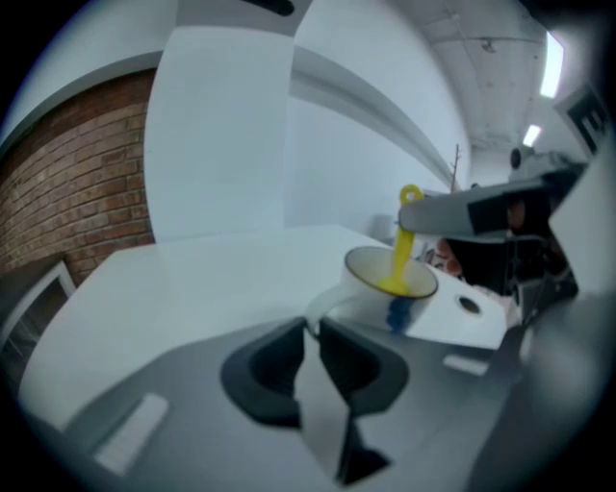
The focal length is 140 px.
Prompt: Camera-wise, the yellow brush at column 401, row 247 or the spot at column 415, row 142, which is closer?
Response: yellow brush at column 401, row 247

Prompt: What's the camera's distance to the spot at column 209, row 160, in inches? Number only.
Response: 11.8

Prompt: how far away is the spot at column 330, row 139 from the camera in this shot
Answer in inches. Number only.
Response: 23.7

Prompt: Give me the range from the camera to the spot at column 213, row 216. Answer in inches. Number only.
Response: 14.2

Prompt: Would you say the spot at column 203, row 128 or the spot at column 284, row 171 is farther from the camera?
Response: spot at column 284, row 171

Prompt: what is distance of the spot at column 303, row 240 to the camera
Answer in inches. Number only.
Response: 15.6

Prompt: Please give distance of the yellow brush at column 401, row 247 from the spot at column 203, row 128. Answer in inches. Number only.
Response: 19.1

